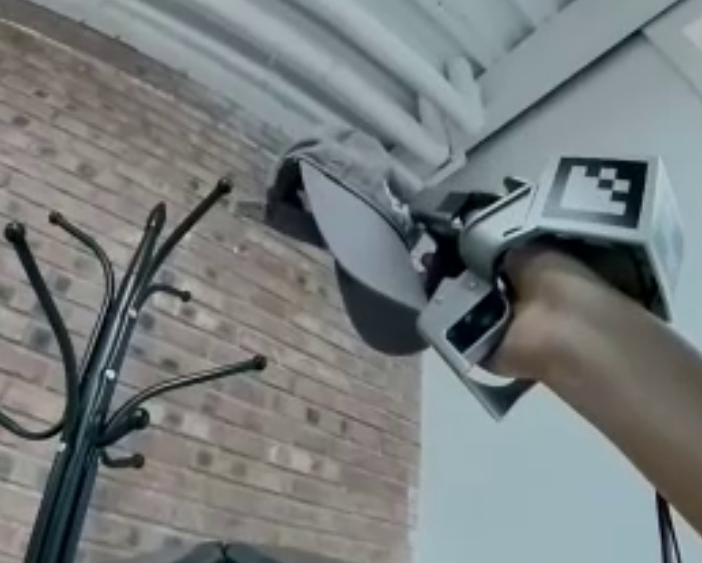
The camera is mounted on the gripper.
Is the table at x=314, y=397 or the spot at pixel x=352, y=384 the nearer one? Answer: Can't see any table.
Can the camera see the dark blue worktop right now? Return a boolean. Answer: False
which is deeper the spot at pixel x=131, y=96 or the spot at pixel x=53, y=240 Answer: The spot at pixel x=131, y=96.
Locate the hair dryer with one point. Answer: Not in this picture.
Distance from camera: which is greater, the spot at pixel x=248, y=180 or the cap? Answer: The spot at pixel x=248, y=180.
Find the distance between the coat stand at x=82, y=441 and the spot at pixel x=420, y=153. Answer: 135.9 cm.
